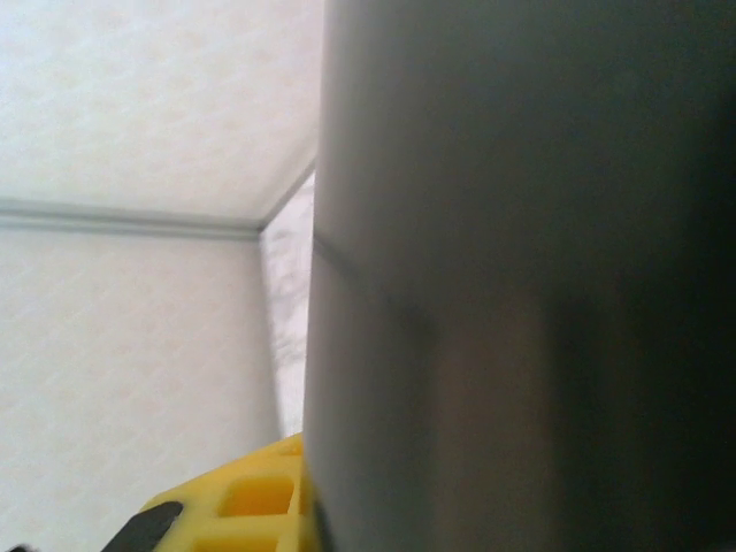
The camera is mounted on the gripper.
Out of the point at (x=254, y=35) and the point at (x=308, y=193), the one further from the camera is the point at (x=308, y=193).
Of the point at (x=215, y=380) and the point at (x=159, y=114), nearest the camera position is the point at (x=159, y=114).
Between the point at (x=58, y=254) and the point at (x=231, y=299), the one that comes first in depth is the point at (x=58, y=254).
